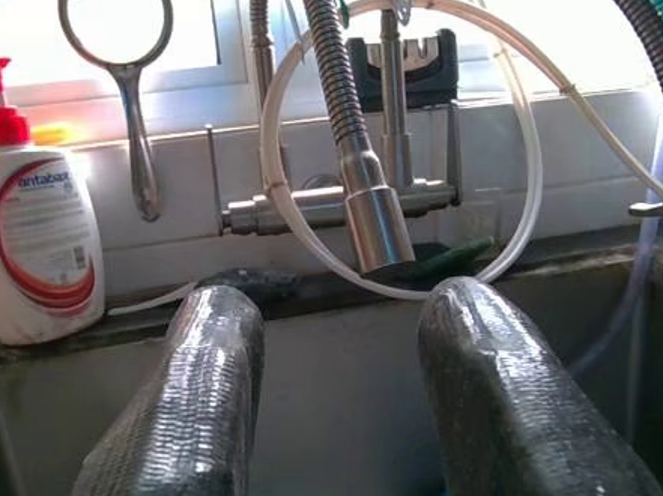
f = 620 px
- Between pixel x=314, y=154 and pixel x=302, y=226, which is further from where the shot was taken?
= pixel x=314, y=154
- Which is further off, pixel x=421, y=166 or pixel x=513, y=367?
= pixel x=421, y=166
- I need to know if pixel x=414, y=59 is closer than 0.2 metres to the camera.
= No
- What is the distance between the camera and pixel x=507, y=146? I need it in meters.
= 0.505
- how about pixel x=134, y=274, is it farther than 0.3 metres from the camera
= Yes
